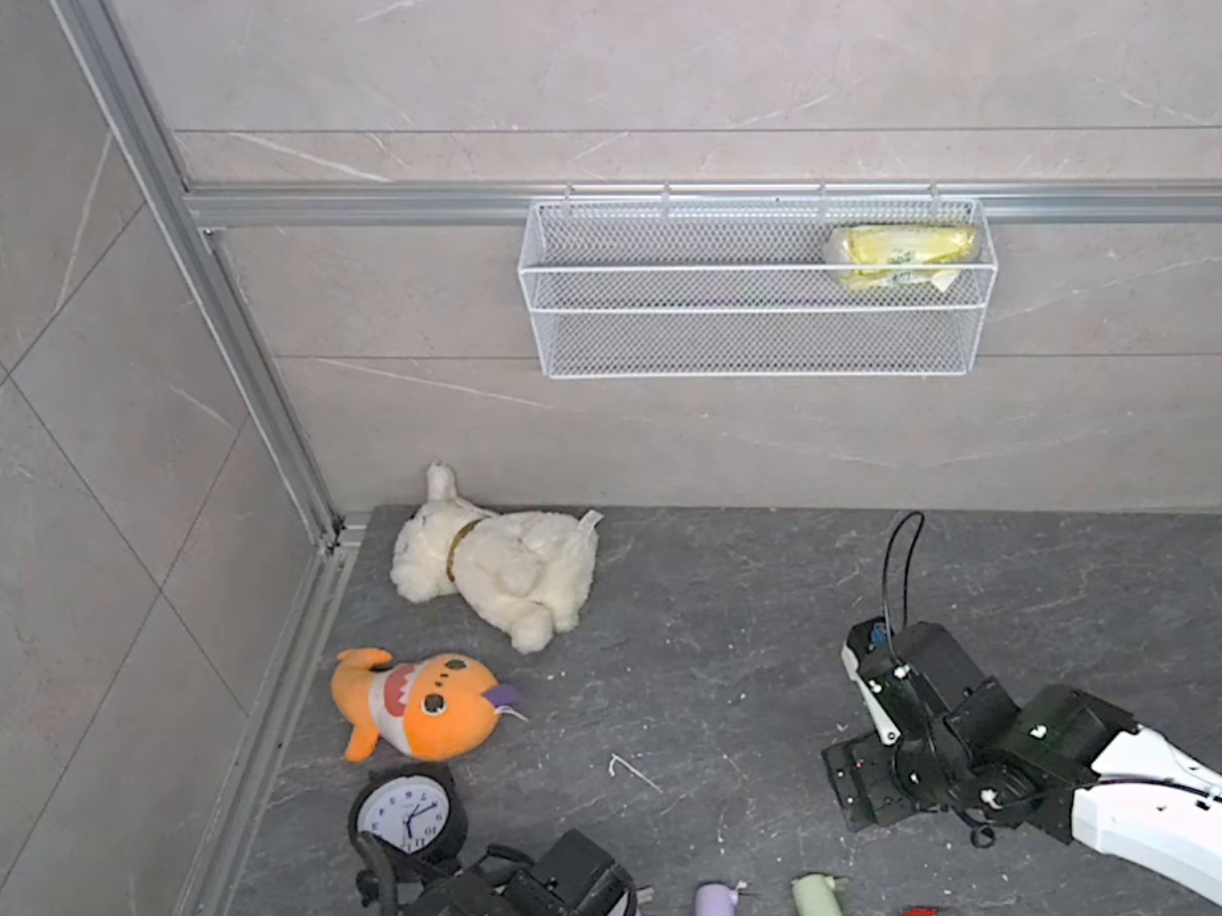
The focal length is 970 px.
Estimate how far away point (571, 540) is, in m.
1.09
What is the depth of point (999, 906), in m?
0.91
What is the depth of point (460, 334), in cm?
106.4
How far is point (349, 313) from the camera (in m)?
1.04
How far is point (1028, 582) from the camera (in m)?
1.16
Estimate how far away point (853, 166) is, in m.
0.92
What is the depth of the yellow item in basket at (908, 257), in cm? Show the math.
Actual span ≈ 10.9 cm
Endpoints: (847, 257), (968, 257)
Span in pixels = 968 − 847 = 121 px
Depth = focal length × actual span ÷ span in pixels = 970 × 10.9 ÷ 121 = 87.4 cm
